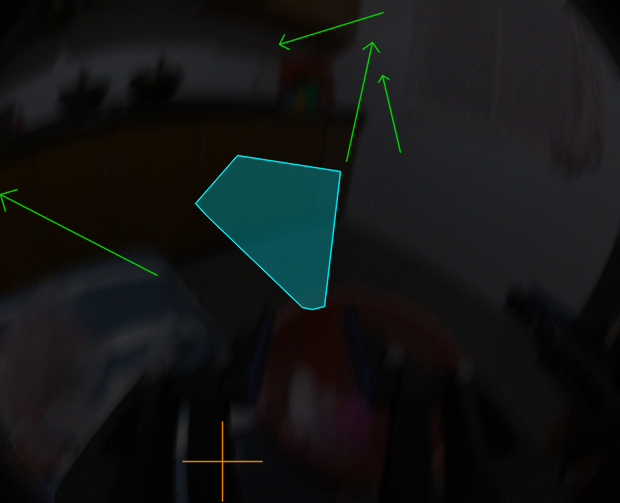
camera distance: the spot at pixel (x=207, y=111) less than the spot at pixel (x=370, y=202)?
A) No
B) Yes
B
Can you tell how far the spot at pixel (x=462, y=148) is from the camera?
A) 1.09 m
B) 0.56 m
A
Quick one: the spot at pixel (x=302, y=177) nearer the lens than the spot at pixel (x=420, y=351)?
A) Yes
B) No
B
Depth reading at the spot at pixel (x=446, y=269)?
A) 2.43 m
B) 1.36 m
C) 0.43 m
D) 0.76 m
B
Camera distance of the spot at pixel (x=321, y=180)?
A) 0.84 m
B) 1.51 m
B
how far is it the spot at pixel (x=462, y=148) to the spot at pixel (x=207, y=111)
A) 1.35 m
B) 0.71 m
A
